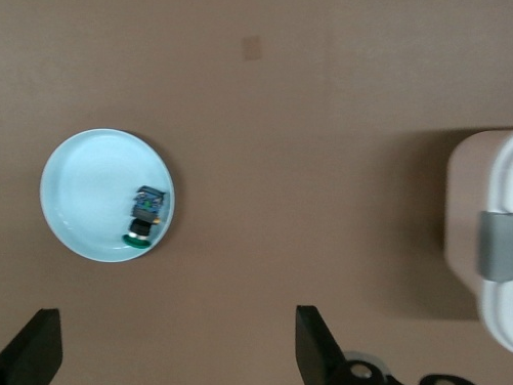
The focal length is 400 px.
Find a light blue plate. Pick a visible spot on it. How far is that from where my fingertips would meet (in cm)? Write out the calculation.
Where the fingertips would meet: pixel (181, 314), depth ≈ 16.4 cm
Light blue plate: pixel (94, 174), depth ≈ 54.9 cm
Ahead = object depth - fingertip depth = 54.9 - 16.4 = 38.5 cm
Right of the fingertips ≈ -14.4 cm
Down from the fingertips ≈ -4.8 cm
Straight-line distance = sqrt(ahead^2 + right^2 + down^2) = sqrt(38.5^2 + (-14.4)^2 + (-4.8)^2) = 41.4 cm
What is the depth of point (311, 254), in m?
0.536
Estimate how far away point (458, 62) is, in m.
0.486
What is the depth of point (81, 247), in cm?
55.7
